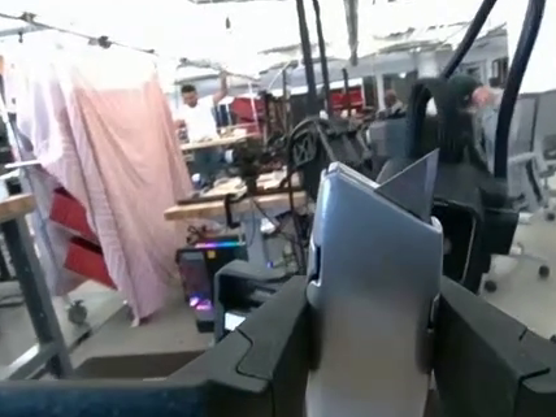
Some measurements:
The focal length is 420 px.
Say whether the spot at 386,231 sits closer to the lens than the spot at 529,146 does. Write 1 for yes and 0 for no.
1
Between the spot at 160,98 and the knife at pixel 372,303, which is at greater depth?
spot at 160,98
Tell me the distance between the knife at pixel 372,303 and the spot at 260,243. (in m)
2.0
